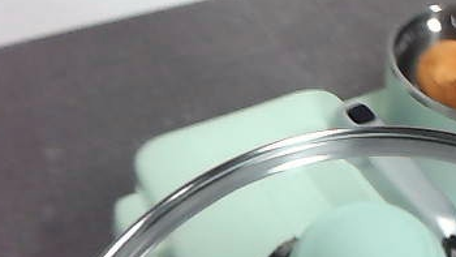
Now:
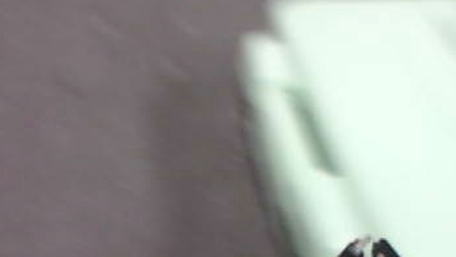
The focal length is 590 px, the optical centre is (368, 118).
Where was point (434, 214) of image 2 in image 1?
out of view
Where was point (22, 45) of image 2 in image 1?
out of view
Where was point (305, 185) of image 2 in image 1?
out of view
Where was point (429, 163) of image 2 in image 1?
out of view
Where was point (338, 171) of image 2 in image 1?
out of view
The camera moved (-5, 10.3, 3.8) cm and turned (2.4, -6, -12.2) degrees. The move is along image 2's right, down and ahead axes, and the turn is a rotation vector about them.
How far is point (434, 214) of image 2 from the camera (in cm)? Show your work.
Same point in image 1: out of view, so can't triangulate
Depth: about 26.8 cm
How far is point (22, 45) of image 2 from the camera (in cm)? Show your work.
Same point in image 1: out of view, so can't triangulate
Depth: about 44.8 cm
